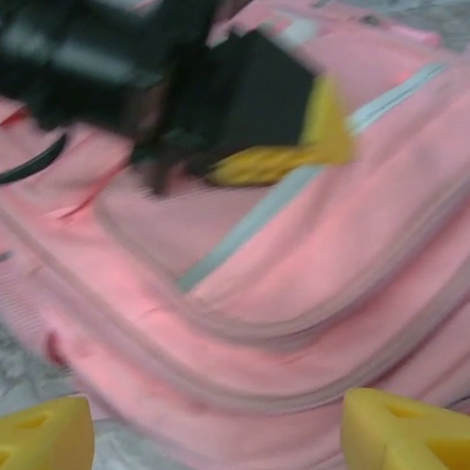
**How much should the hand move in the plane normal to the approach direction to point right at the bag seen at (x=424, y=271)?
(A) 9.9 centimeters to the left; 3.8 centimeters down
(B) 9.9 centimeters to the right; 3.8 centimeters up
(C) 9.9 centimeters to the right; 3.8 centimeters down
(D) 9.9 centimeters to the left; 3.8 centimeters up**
(C)

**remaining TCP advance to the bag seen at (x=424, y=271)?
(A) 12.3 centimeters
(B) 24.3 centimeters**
(A)

